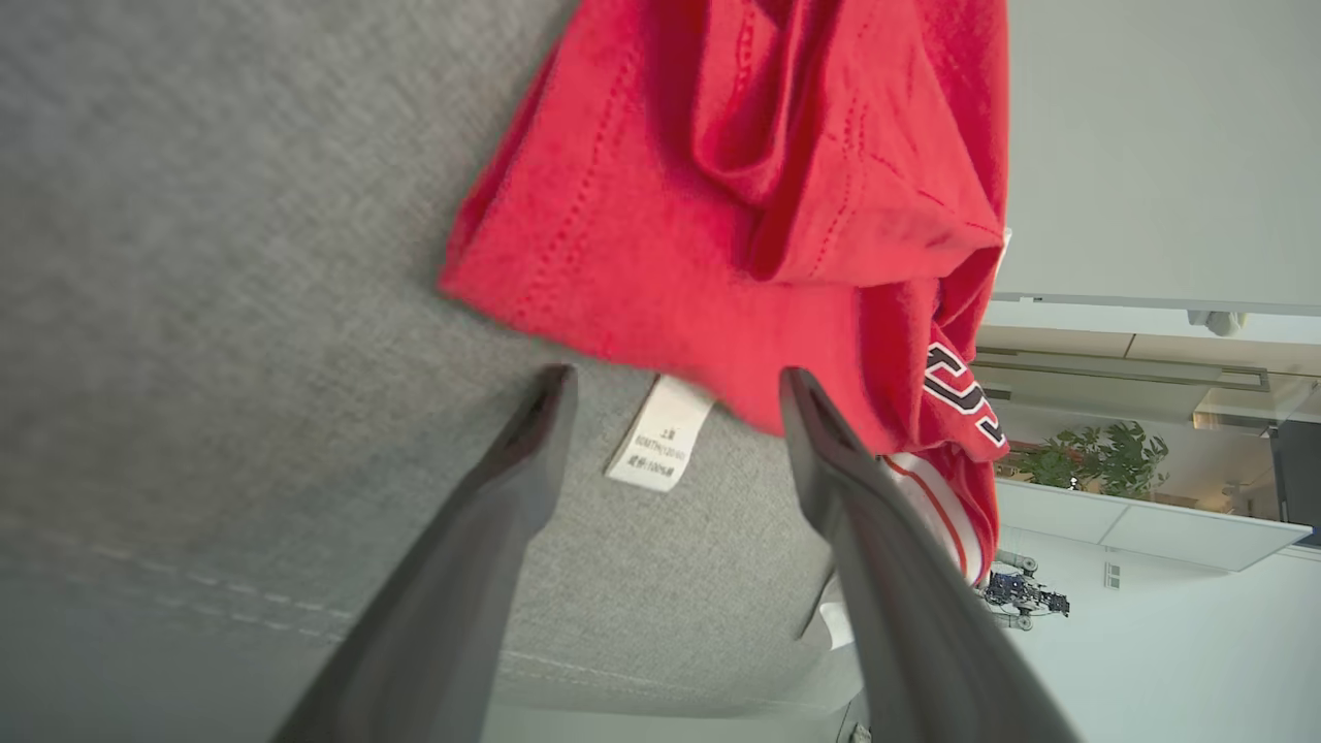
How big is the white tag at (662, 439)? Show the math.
Actual size ≈ 2.8 cm
Edges: (637, 484), (693, 386)
Size in the image = √((693 - 637)² + (484 - 386)²) = 113 px
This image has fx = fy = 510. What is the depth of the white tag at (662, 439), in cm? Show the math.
Depth = focal length · actual size / size in the image = 510 · 2.8 / 113 = 12.6 cm
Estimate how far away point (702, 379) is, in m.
0.123
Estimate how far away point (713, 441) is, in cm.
14.4
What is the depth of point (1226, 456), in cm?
320.5
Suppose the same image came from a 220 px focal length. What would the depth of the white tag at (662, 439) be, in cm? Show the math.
Depth = focal length · actual size / size in the image = 220 · 2.8 / 113 = 5.5 cm
